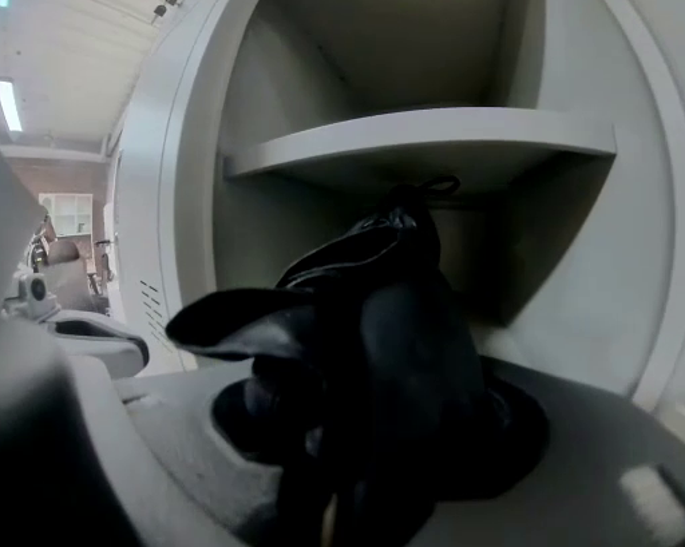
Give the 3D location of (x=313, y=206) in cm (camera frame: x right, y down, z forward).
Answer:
(-4.0, -8.9, 26.3)

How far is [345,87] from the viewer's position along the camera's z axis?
29.8cm

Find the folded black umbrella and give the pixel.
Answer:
(376, 322)

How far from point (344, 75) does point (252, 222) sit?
0.334 metres

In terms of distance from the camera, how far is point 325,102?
0.251 m

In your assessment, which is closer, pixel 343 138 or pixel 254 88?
pixel 343 138

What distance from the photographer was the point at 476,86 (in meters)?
0.238

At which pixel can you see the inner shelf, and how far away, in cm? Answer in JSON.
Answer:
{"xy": [415, 138], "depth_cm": 8.9}

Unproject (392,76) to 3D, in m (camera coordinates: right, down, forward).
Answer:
(0.078, -0.359, 0.261)

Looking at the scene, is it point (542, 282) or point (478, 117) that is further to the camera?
point (542, 282)

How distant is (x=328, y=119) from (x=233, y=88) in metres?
0.188

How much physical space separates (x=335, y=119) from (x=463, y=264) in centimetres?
38.4

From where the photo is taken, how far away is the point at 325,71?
23.1 cm

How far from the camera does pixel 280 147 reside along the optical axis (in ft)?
0.405

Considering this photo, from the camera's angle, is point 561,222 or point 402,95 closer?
point 561,222

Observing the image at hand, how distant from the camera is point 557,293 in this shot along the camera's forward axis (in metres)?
0.118

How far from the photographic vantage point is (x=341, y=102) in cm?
29.6

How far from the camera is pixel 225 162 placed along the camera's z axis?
0.449ft

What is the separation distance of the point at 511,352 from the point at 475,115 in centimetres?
24.9
